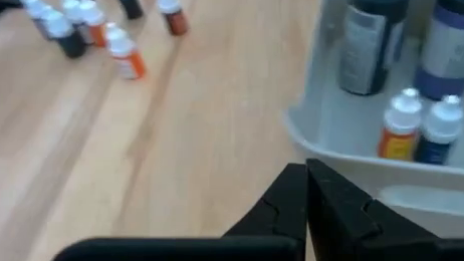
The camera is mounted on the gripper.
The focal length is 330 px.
### How wide is the small orange bottle at x=122, y=46 where the fingers would close on it? Reply in plain English.
Just about 1.9 cm.

### I'm curious how long the small orange bottle at x=122, y=46 is. Reply in plain English.
Best guess, 4.8 cm.

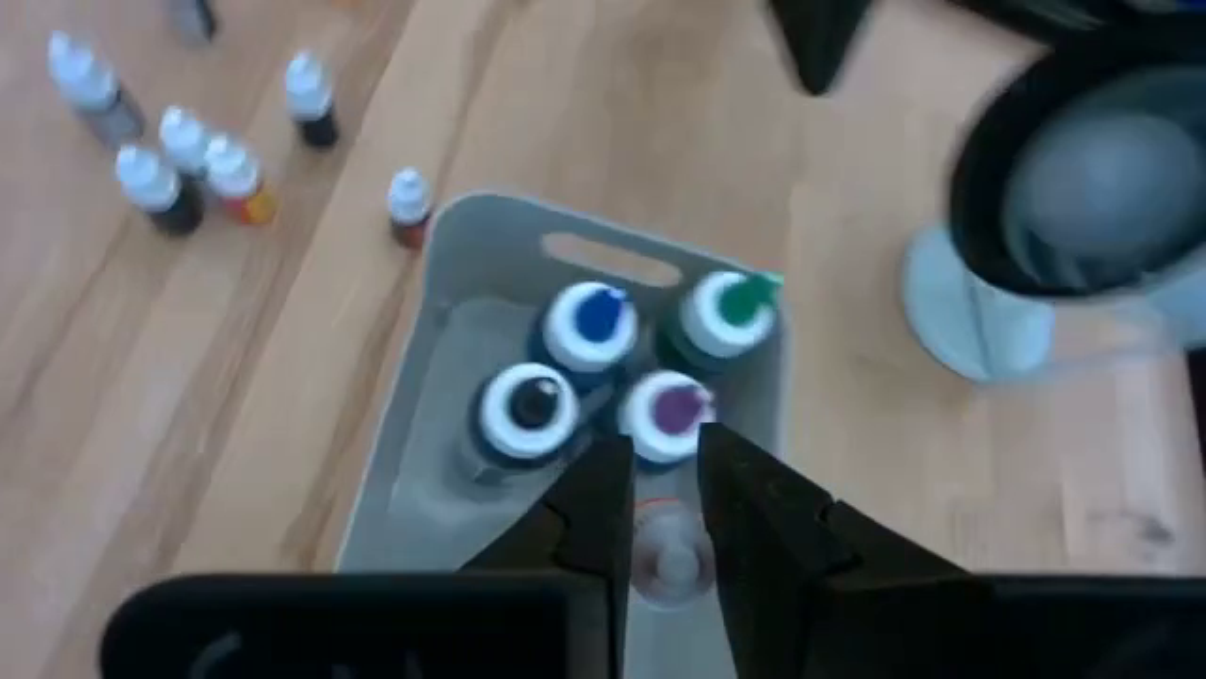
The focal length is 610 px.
### How wide is the small white-capped bottle at x=89, y=87 where the fingers would close on it? Reply in plain English.
Just about 2.0 cm.

